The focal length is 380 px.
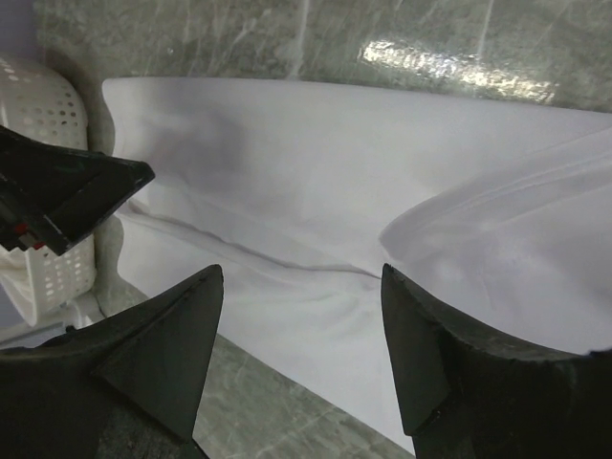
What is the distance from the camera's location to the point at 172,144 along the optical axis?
346mm

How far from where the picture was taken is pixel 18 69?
0.402m

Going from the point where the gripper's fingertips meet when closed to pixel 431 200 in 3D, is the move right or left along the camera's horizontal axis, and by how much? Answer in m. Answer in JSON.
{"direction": "right", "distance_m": 0.069}

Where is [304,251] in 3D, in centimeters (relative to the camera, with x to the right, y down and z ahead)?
(-0.6, 1.6, 26.7)

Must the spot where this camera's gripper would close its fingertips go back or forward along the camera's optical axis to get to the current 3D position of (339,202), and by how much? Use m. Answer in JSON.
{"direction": "forward", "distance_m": 0.090}

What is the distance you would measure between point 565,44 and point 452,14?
5.1cm

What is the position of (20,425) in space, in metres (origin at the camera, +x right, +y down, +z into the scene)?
(-0.041, 0.027, 0.052)

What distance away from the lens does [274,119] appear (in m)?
0.259

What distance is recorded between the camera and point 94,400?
6.3cm

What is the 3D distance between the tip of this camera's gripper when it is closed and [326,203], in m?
0.104

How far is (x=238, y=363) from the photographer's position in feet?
1.172

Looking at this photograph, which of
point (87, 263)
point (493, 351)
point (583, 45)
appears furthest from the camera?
point (87, 263)

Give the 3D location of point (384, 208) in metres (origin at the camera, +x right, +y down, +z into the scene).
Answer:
(0.042, -0.011, 0.220)

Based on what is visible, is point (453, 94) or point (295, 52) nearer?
point (453, 94)

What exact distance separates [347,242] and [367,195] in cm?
3.4

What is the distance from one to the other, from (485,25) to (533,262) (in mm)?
111

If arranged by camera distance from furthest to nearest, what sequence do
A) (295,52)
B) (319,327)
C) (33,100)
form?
1. (33,100)
2. (319,327)
3. (295,52)

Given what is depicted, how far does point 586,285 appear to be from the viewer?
6.47 inches

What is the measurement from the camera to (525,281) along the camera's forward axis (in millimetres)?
180

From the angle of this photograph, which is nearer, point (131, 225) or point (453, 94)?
point (453, 94)

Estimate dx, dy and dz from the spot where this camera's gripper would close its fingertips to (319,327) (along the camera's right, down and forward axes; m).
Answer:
(0.010, 0.054, 0.125)

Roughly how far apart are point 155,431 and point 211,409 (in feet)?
1.210

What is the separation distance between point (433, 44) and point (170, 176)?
267mm

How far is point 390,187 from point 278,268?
116 mm

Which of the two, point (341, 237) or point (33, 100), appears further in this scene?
point (33, 100)

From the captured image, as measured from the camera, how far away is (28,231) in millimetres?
232

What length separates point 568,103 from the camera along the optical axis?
0.508 ft
